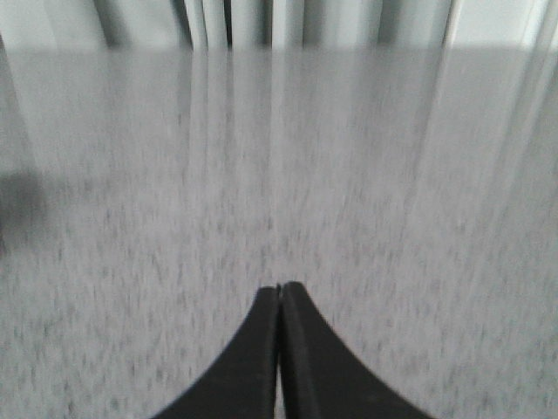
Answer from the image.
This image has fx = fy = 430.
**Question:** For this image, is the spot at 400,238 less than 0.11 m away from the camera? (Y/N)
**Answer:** N

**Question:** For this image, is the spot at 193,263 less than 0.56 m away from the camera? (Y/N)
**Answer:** Y

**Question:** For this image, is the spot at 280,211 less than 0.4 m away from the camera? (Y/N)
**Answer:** Y

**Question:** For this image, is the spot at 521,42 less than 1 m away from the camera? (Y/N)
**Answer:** Y

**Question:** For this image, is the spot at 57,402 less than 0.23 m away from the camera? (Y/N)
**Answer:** Y

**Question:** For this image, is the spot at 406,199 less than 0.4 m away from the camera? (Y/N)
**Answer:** Y

